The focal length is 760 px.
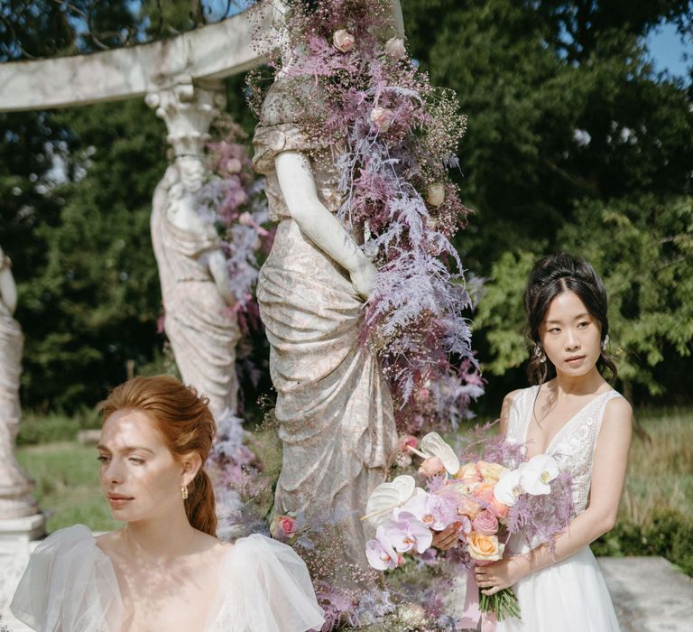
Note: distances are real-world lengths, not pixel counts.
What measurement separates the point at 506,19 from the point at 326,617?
26.7ft

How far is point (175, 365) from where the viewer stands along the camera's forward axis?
23.3ft

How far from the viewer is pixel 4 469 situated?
5.20m

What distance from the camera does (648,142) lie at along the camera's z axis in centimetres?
869

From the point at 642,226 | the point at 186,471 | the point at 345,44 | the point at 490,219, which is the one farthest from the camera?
the point at 490,219

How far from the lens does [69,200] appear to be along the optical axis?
15227 mm

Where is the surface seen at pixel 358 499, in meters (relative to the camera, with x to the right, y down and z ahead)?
(0.05, 0.74, 3.04)

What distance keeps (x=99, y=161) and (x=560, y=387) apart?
13.4 m

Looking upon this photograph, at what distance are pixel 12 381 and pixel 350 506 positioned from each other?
3.34 meters

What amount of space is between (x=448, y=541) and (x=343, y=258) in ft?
3.93

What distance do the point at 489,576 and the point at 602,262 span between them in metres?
6.34

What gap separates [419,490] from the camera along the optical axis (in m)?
2.21

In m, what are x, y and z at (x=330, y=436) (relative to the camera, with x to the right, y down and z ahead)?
(-0.06, 0.48, 3.01)

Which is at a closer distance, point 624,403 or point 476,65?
point 624,403

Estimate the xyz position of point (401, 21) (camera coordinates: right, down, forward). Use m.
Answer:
(0.23, -1.22, 3.13)

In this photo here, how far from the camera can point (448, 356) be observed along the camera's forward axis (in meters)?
3.17

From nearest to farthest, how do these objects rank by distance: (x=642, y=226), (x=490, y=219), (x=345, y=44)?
1. (x=345, y=44)
2. (x=642, y=226)
3. (x=490, y=219)

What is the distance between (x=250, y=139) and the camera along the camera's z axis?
10.7 meters

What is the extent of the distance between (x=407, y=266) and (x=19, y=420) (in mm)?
3742

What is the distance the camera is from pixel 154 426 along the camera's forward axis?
204 cm

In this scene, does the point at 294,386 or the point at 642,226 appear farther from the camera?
the point at 642,226

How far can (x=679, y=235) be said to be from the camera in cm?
755

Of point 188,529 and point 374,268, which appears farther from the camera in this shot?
point 374,268
